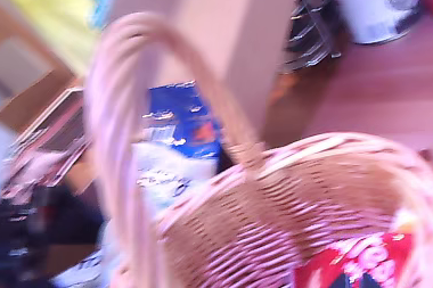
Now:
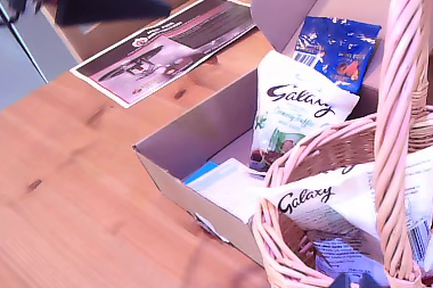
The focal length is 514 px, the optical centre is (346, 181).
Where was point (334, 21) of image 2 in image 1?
[174, 86]
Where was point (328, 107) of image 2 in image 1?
[185, 182]
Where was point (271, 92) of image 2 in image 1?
hidden
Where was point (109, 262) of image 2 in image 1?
out of view
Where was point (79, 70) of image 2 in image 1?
out of view
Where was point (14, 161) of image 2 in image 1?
out of view
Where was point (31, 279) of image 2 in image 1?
out of view
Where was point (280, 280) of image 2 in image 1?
out of view
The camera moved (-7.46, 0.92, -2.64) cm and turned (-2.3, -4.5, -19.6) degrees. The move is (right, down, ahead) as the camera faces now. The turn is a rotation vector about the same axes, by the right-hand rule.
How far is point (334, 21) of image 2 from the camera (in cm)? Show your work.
Same point in image 1: (174, 86)
Lens distortion: small
With the camera's turn undone = (174, 86) rotated by (2.3, 4.5, 19.6) degrees = (260, 22)
Shift in x = 260 - 334 = -74 px
Pixels from centre = 260 - 346 = -86 px
Depth = (focal length · move right - pixels from centre · move ahead) / shift = (514 · (-7.46) - (-86) · (-2.64)) / (-74) = (-3834.44 - 227.04) / (-74) = -4061.48 / (-74) = 54.9 cm
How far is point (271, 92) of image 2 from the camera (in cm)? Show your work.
Same point in image 1: hidden, so can't triangulate
Depth by eye ≈ 50.9 cm
